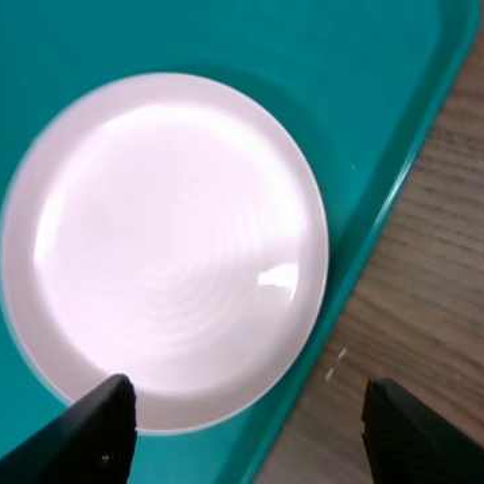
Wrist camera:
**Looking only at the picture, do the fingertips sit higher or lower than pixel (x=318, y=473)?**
In the picture, the fingertips appear higher than pixel (x=318, y=473).

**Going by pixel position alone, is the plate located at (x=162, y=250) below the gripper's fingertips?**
No.

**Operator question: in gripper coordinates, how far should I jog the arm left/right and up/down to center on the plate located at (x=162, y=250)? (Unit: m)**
Move the gripper 0.050 m to the left and 0.036 m down.

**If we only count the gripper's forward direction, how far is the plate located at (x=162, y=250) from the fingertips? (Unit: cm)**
Something like 14.9 cm.

